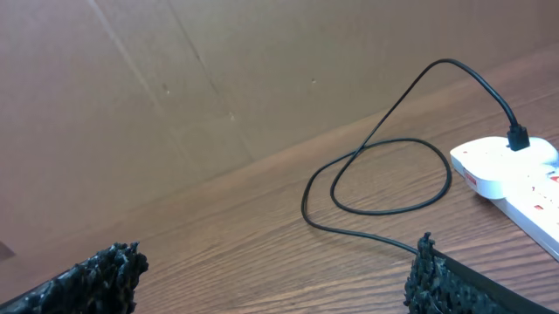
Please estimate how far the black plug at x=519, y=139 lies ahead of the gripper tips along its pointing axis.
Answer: 16.7 centimeters.
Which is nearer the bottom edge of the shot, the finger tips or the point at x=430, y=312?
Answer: The point at x=430, y=312.
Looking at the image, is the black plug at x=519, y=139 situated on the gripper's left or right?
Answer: Right.
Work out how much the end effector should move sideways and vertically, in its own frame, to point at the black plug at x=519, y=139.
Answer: Right: 21.9 centimeters, down: 2.1 centimeters.
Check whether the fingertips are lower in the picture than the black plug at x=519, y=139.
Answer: Yes.
